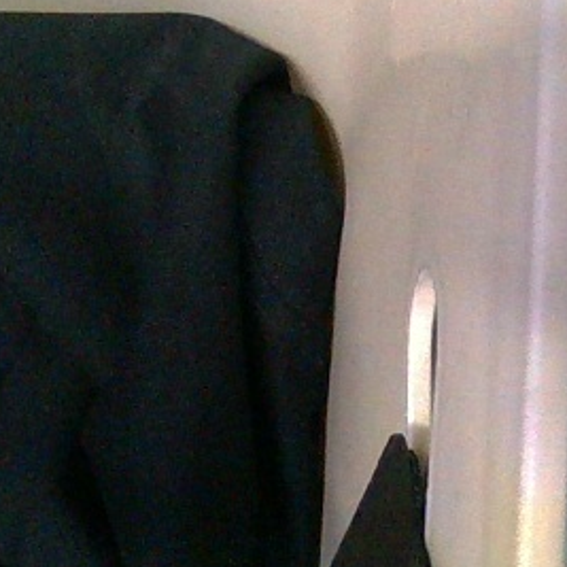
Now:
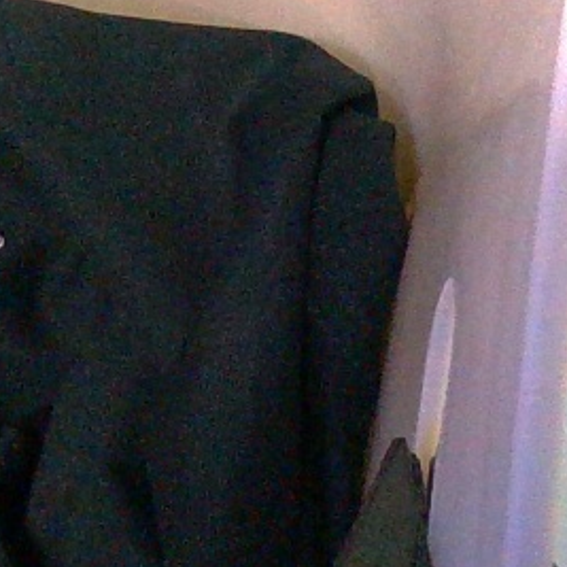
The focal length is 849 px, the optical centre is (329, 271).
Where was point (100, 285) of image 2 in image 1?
moved
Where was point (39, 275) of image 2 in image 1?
moved
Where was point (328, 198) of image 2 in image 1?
moved
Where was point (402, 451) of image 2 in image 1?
on the gripper
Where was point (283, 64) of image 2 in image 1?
moved
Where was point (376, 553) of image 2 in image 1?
on the gripper
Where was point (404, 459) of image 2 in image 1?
on the gripper
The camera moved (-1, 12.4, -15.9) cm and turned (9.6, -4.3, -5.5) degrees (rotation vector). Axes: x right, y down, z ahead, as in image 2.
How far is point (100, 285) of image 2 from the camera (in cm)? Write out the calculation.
Same point in image 1: it moved, so can't triangulate
Depth ≈ 20.2 cm
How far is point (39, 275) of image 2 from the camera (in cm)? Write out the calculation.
Same point in image 1: it moved, so can't triangulate
Depth ≈ 21.2 cm
